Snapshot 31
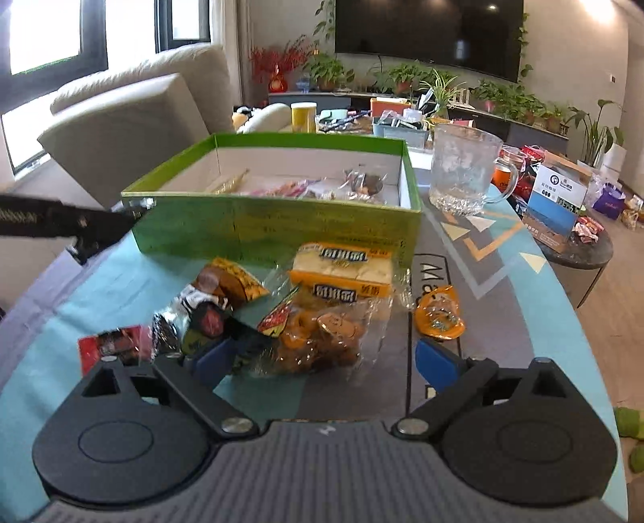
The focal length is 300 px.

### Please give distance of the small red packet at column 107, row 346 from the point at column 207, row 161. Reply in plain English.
About 303 millimeters.

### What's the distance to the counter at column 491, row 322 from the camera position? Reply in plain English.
205 millimeters, roughly.

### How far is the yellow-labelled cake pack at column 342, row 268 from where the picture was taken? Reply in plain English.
Approximately 200 millimeters.

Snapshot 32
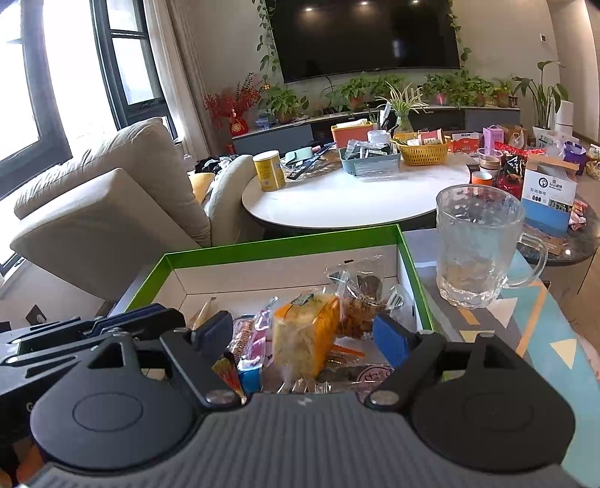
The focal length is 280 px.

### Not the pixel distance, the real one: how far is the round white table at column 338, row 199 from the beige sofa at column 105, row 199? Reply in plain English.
Roughly 540 millimeters.

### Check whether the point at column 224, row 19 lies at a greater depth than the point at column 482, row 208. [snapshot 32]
Yes

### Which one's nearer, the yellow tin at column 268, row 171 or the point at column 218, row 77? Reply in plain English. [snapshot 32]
The yellow tin at column 268, row 171.

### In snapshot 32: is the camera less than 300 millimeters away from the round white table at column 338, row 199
No

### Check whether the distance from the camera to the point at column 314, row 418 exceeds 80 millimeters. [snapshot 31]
Yes

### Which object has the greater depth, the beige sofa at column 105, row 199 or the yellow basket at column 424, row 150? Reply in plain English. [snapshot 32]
It's the yellow basket.

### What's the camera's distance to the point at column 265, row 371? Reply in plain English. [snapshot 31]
Maybe 163 millimeters.

